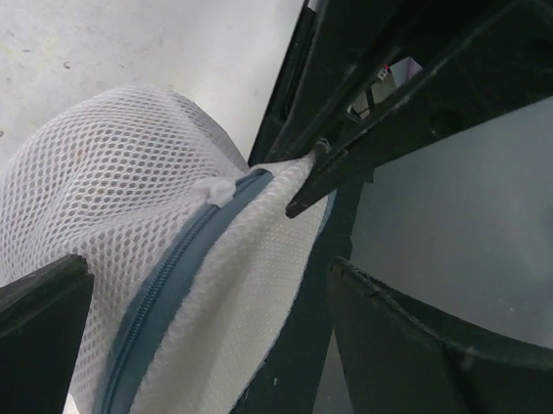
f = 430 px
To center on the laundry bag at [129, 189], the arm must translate left.
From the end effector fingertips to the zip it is 24 millimeters.
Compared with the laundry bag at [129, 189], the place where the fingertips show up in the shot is lower.
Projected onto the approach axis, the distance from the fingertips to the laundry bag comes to 33 millimeters.
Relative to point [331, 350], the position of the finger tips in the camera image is higher.
